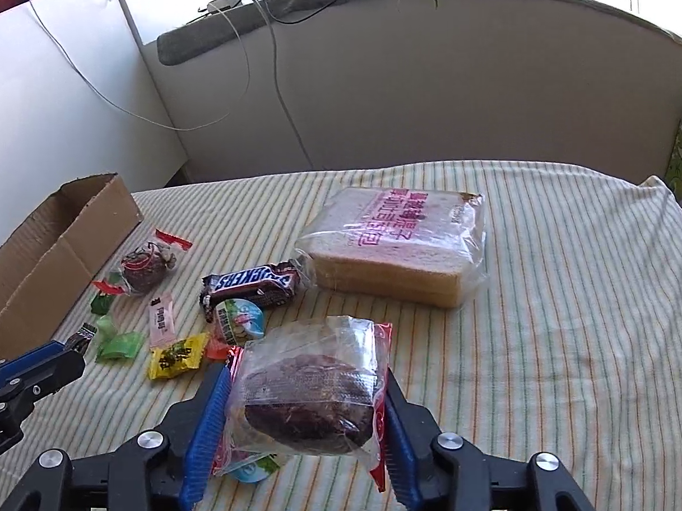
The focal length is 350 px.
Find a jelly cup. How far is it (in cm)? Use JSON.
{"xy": [237, 319], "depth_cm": 20.9}
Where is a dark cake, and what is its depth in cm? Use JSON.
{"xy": [310, 386], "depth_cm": 9.1}
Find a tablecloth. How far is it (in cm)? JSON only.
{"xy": [545, 325], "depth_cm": 16.3}
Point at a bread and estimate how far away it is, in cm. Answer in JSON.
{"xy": [397, 246], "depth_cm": 18.2}
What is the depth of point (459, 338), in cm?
17.8
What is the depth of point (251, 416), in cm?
9.2
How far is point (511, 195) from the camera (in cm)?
23.9
